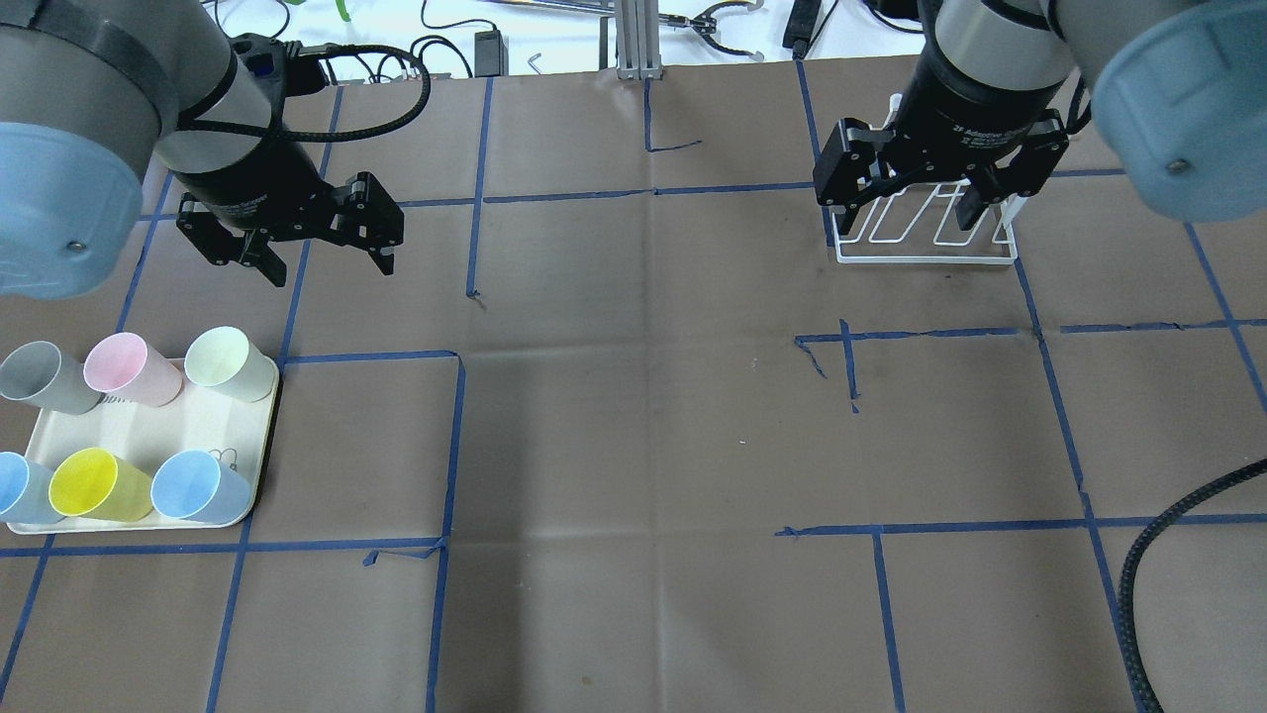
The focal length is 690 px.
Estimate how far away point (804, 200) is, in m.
0.958
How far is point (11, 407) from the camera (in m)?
0.892
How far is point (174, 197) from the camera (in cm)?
103.4
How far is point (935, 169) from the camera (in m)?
0.438
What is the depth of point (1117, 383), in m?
0.830
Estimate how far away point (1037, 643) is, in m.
0.721
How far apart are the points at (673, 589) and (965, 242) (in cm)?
58.5
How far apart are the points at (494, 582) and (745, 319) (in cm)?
44.1
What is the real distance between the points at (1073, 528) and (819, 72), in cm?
71.5
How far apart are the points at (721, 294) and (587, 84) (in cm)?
42.6
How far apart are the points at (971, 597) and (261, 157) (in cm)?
77.2
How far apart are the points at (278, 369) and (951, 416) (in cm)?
84.2
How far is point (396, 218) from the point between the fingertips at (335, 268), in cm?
8.8
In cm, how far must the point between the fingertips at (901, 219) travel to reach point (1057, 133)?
12.0
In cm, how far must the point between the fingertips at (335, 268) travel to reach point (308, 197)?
12.0
